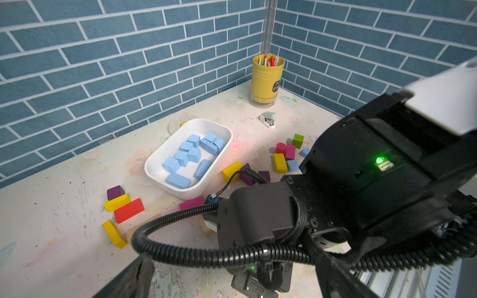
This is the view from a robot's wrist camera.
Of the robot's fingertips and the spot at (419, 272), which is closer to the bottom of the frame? the spot at (419, 272)
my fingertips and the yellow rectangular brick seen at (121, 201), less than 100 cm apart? yes
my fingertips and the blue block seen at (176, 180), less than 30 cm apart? no
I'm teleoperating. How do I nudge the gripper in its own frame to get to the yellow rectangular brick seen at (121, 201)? 26.7 cm left; 17.6 cm down; 25.3 cm forward
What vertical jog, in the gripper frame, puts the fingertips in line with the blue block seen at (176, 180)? 16.0 cm down
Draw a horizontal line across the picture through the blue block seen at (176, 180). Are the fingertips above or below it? below
